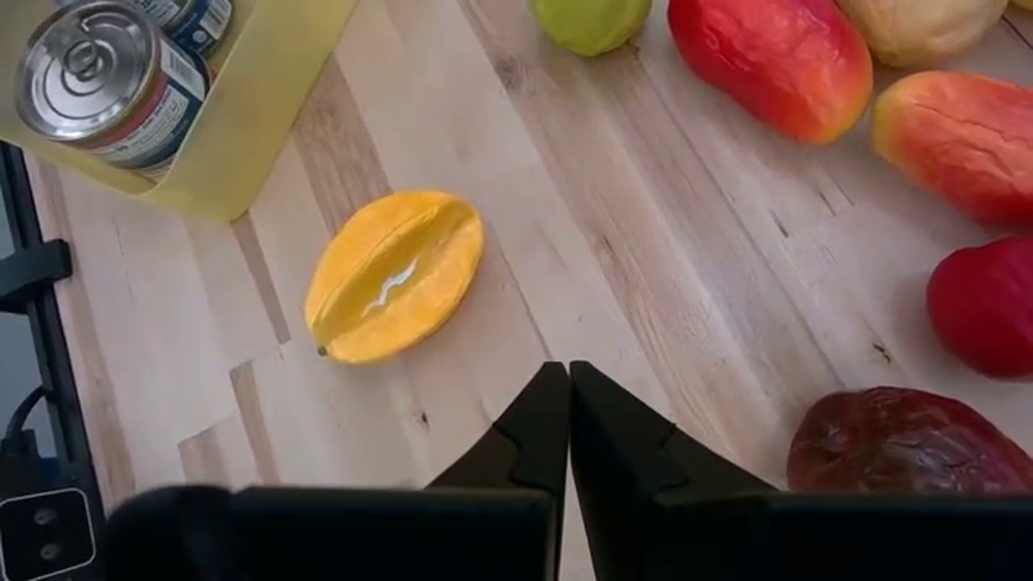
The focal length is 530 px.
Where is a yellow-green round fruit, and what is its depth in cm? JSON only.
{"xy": [589, 25], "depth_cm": 27.2}
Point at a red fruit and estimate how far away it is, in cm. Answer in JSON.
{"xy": [980, 283], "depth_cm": 21.2}
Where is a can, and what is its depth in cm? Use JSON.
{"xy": [113, 86], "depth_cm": 26.8}
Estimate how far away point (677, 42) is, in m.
0.277
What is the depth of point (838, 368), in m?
0.255
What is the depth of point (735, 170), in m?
0.283
